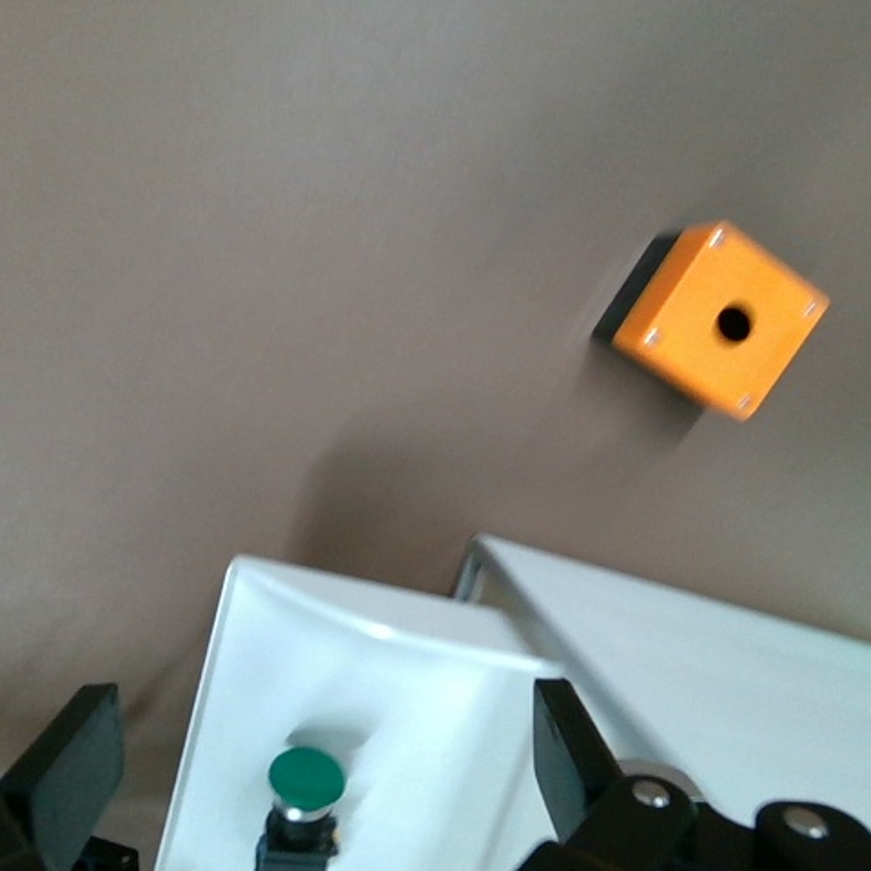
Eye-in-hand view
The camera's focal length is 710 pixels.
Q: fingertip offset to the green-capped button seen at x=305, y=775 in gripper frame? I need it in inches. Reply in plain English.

Seen from the gripper's frame, the fingertips reach the green-capped button seen at x=305, y=775 by moving 1 inch to the left, 5 inches down and 6 inches forward.

